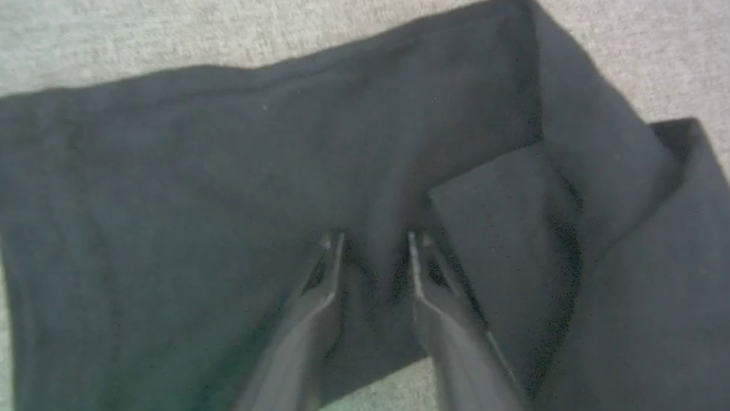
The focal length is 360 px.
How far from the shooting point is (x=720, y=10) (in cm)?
13.4

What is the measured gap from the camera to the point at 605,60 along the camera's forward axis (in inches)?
4.89

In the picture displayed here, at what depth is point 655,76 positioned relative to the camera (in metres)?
0.127

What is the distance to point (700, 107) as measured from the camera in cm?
12.9

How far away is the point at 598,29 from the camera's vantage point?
125mm

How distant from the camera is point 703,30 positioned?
0.132 metres

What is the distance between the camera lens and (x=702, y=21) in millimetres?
132

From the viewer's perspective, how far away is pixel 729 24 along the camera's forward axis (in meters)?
0.134

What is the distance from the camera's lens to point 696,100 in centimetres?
12.9

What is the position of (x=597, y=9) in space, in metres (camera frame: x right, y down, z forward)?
(0.087, -0.073, 0.125)
